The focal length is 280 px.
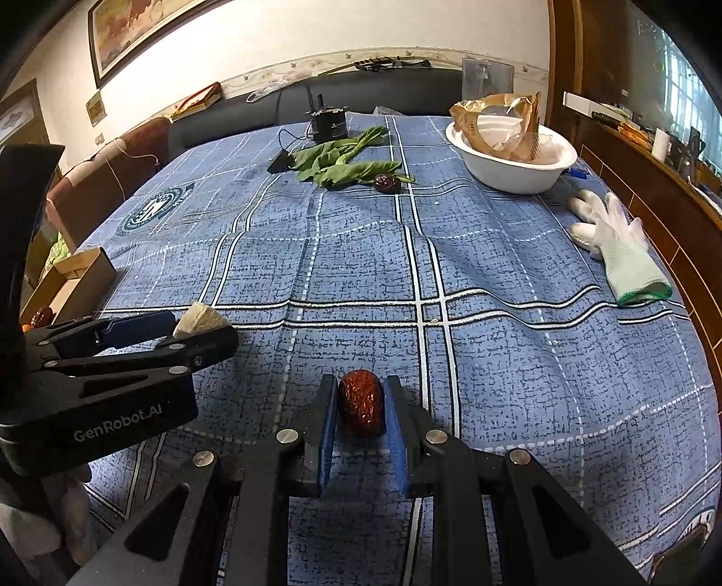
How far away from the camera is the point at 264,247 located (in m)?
0.207

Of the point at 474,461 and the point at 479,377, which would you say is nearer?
the point at 474,461

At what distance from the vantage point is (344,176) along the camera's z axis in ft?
0.861

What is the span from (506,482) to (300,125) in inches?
25.79

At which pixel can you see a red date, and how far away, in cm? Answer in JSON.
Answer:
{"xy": [361, 408], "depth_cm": 11.0}

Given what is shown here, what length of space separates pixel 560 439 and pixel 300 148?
0.471 meters

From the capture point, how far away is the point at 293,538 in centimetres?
8.4

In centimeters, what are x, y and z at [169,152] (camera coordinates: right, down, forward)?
(-113.0, -95.9, 117.9)

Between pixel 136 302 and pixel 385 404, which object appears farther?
pixel 136 302

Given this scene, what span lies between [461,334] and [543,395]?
57 millimetres

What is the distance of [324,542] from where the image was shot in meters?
0.083

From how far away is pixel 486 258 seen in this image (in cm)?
18.1

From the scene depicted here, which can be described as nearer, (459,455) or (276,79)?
(459,455)

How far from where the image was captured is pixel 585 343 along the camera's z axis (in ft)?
0.413

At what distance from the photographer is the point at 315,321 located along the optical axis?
162mm

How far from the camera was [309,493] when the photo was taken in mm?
63

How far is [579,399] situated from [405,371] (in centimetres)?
10.1

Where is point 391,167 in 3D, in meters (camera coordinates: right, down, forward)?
(0.038, -0.155, 0.269)

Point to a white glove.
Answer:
(618,248)
